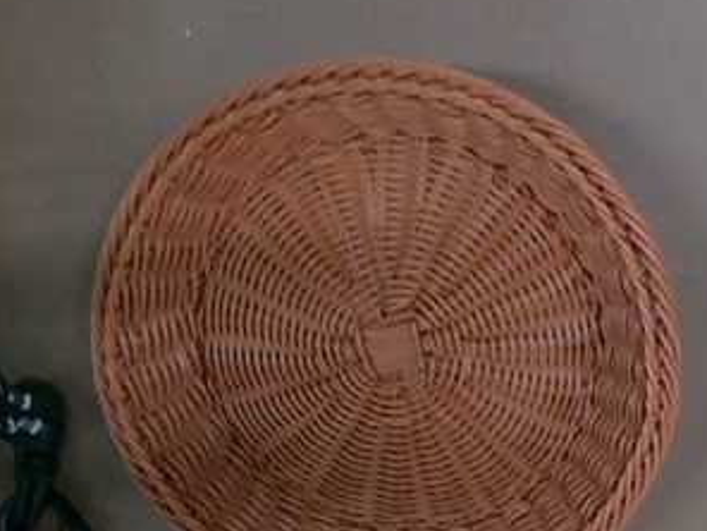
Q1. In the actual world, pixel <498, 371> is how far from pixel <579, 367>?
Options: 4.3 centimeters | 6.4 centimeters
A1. 4.3 centimeters

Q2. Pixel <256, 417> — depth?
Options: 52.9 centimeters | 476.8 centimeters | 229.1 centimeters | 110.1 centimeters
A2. 52.9 centimeters

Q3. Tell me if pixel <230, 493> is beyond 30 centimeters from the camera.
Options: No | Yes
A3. Yes

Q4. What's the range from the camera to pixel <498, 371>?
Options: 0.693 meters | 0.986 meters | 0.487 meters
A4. 0.487 meters

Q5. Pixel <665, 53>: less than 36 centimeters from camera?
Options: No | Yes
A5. No

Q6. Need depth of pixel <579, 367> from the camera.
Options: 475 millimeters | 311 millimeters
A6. 475 millimeters

